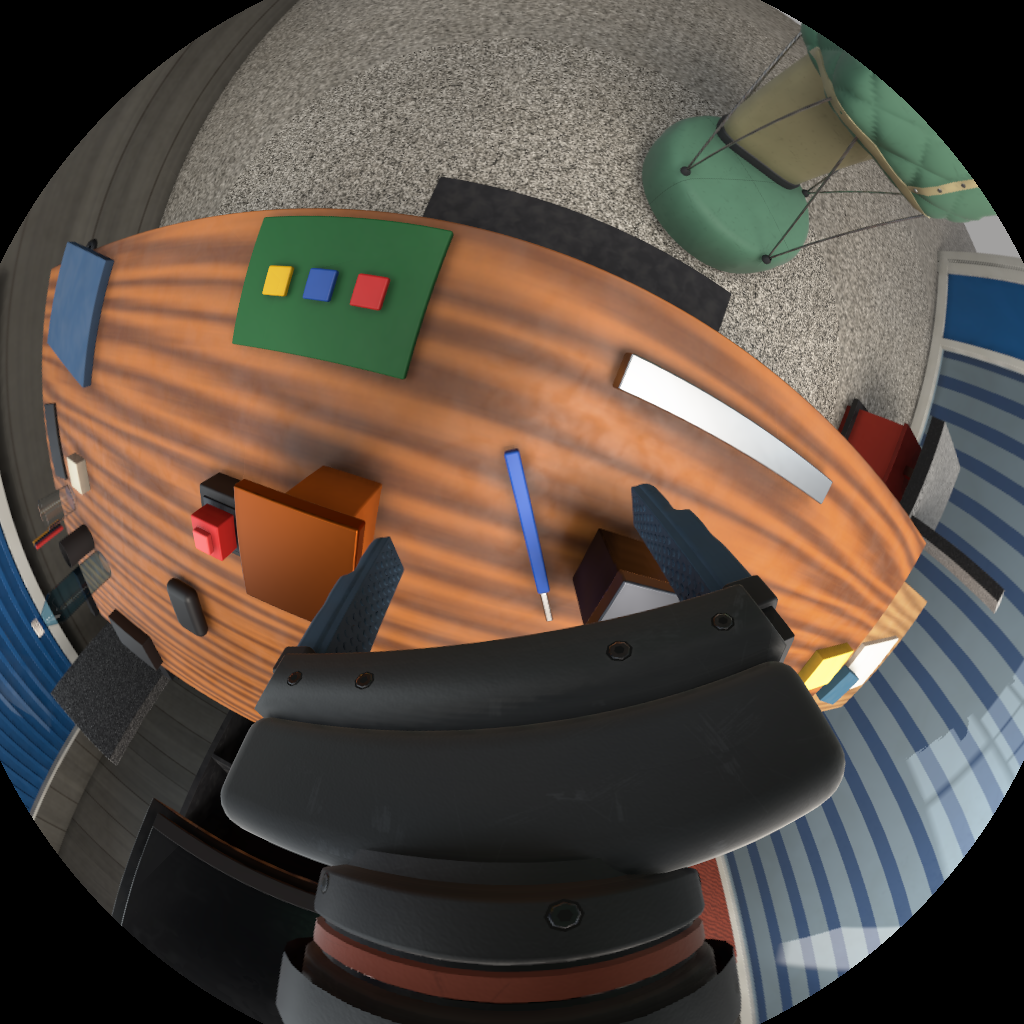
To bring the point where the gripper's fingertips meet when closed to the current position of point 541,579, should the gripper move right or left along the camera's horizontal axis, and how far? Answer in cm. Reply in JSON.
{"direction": "right", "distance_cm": 2.8}

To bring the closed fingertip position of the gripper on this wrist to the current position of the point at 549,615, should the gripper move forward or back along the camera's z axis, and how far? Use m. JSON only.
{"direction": "forward", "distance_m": 0.179}

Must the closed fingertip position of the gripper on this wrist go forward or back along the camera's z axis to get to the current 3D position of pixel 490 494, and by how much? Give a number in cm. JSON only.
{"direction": "forward", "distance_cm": 13.1}

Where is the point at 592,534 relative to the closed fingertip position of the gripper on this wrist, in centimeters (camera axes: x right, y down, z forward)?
(7.3, 1.2, 14.8)

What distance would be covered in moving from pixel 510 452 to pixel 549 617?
6.81 inches

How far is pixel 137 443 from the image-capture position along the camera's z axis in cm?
24.5

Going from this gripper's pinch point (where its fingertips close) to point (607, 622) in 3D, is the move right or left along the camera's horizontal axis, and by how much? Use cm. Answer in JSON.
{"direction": "right", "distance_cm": 1.9}

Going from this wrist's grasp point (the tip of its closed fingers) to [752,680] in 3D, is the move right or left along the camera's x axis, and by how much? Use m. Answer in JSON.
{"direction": "right", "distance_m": 0.038}

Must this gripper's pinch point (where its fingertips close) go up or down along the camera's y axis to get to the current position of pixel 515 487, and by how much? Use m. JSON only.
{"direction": "up", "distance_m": 0.028}

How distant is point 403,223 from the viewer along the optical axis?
17.9cm

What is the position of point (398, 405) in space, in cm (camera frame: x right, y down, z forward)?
(-8.9, -8.3, 24.9)

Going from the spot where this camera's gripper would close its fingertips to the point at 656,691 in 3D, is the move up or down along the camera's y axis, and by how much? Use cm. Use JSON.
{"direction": "down", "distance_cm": 2.0}

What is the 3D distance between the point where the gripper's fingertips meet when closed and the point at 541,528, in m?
0.148

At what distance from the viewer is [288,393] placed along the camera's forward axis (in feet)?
0.786

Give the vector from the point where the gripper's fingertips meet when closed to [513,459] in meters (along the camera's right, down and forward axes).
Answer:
(0.002, -0.049, 0.107)

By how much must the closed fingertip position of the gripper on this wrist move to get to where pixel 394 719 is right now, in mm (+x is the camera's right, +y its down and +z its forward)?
(-20, 28, -102)

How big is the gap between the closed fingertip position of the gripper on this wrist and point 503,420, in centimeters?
13.0

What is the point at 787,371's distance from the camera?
0.874 metres
